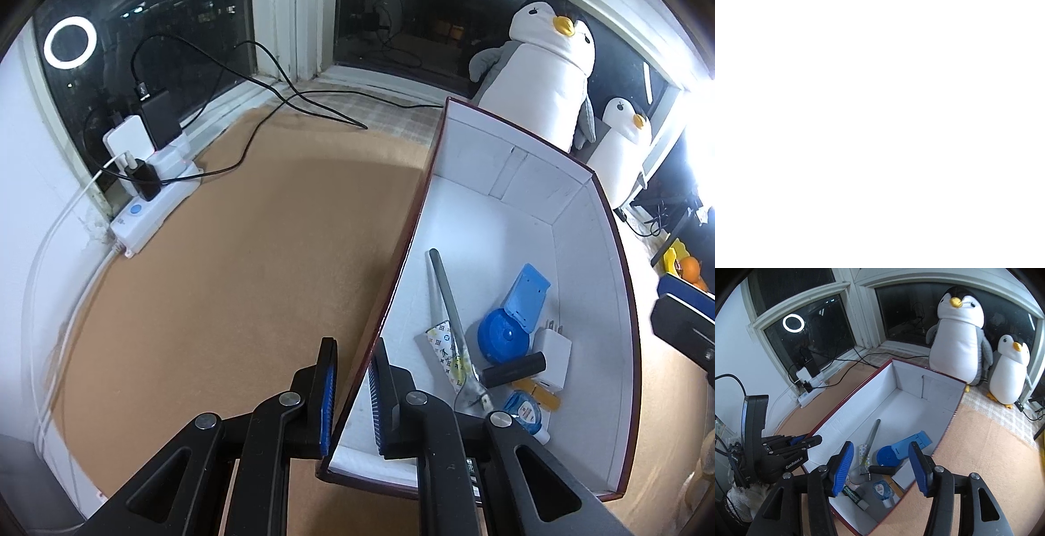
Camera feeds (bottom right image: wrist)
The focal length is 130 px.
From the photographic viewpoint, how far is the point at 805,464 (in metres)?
0.186

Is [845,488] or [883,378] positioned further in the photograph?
[883,378]

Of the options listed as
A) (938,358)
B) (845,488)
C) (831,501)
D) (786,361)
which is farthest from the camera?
(786,361)

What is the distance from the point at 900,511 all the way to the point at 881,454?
12.3 cm

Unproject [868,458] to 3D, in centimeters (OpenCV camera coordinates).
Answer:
(-2.6, 9.7, 25.0)

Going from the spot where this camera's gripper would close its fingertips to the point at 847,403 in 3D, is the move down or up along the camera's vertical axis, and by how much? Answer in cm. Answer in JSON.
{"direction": "up", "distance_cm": 5.2}

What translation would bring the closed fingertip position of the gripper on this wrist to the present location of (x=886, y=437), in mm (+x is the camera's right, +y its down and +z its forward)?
(13, 23, 153)

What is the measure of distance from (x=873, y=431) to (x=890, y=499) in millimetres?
156

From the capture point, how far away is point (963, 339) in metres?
0.226

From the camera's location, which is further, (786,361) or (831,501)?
(786,361)

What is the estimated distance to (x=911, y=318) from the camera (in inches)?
15.82

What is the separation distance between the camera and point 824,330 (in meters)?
0.429

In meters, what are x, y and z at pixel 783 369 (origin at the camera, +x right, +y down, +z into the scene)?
(-0.365, -0.157, 0.356)

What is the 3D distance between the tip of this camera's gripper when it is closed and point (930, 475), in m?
0.068

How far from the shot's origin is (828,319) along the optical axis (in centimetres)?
41.1

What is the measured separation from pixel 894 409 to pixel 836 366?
36.0cm

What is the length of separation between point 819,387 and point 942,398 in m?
0.406

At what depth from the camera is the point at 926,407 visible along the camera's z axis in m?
0.310

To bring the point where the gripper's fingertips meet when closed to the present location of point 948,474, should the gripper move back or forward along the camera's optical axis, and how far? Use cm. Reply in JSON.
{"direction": "back", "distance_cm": 6.2}

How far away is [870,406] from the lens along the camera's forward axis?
12.46 inches

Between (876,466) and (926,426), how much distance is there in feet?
0.464

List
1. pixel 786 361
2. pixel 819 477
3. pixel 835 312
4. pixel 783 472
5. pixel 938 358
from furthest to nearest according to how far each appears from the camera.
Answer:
pixel 835 312 → pixel 786 361 → pixel 938 358 → pixel 783 472 → pixel 819 477

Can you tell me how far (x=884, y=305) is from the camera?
421mm

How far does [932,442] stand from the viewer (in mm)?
252

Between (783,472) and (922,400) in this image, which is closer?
(783,472)

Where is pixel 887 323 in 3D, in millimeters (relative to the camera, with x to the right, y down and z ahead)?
(31, -418, 500)

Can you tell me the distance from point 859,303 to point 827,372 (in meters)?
0.347
